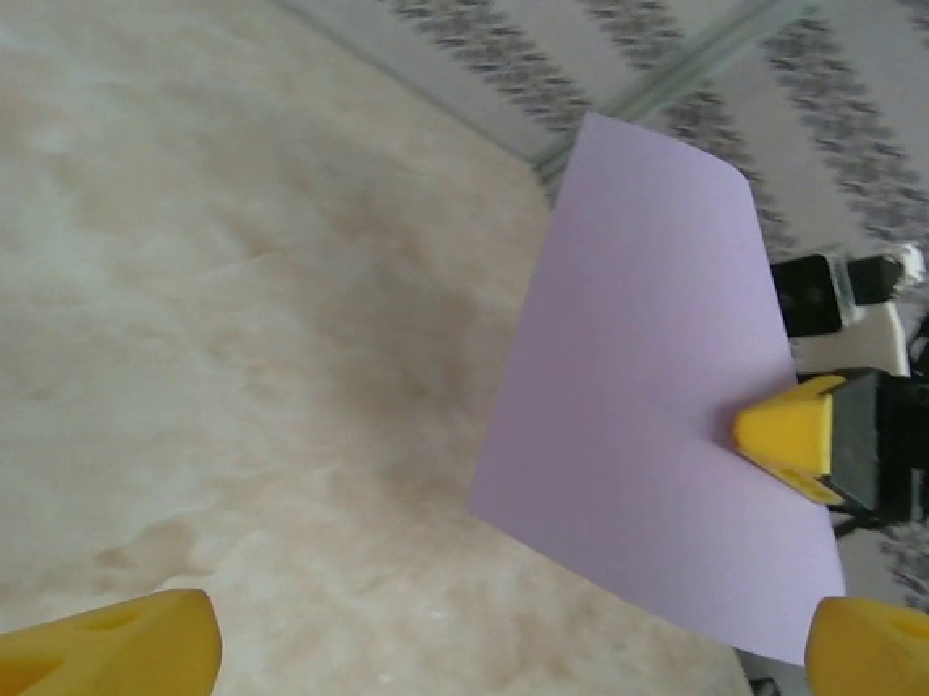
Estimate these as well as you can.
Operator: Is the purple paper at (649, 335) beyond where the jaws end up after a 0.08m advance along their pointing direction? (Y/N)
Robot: Y
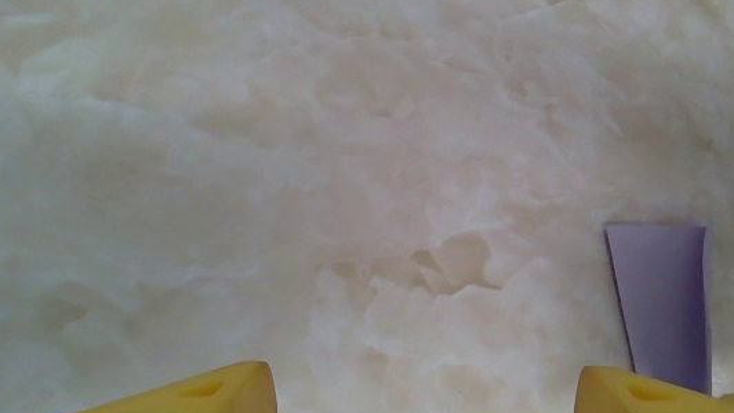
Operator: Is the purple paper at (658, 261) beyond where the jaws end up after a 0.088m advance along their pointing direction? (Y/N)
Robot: Y
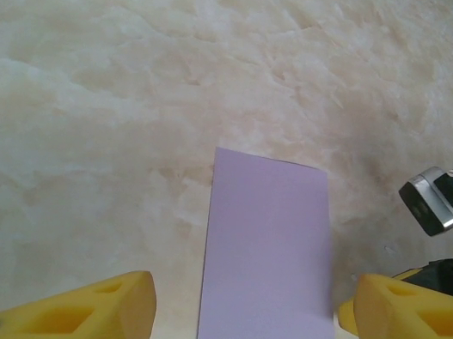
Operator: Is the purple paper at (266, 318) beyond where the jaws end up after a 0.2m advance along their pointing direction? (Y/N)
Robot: N
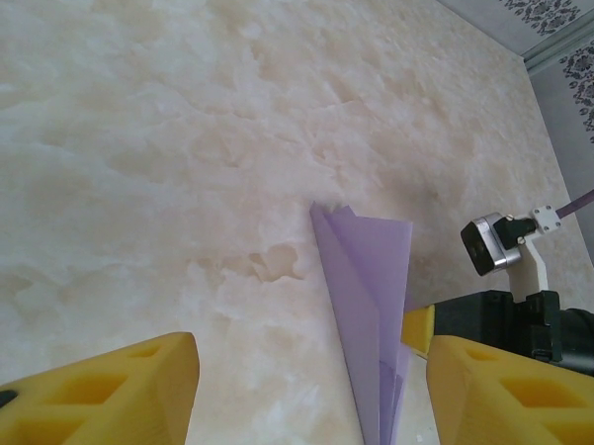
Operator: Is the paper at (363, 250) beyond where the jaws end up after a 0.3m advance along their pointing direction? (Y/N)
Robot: N
